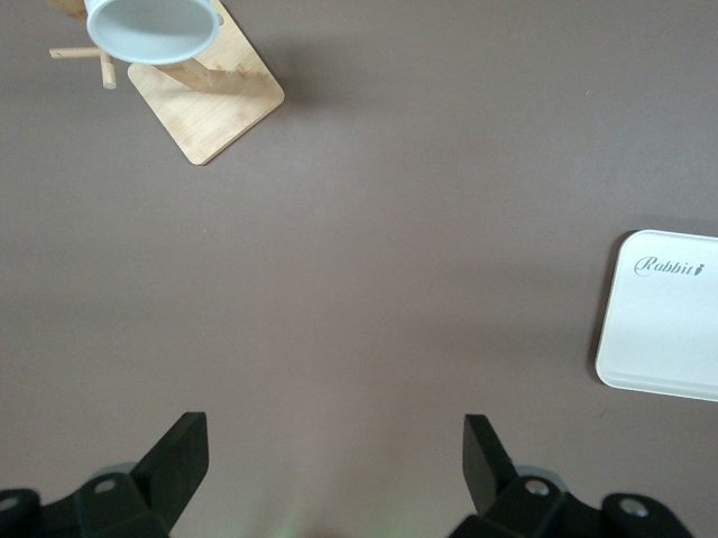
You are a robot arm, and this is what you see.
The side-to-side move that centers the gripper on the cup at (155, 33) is 151 mm to the left.
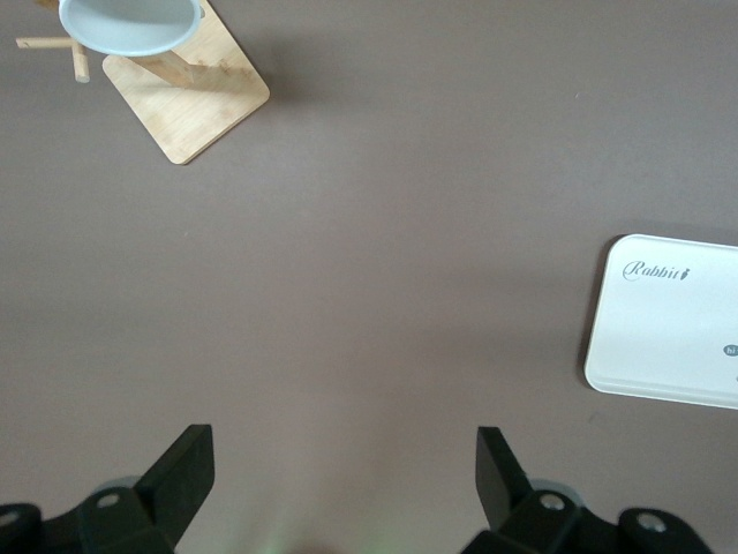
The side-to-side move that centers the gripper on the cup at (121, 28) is 178 mm to the left.
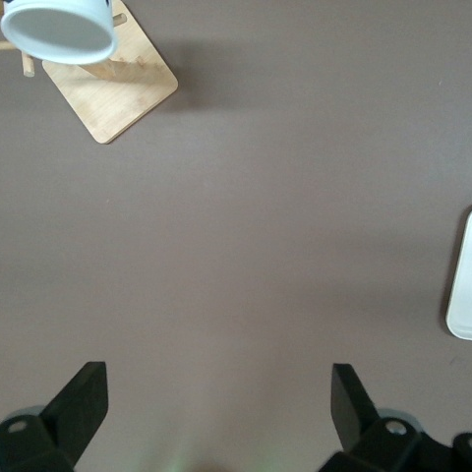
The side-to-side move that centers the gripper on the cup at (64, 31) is 146 mm to the left.
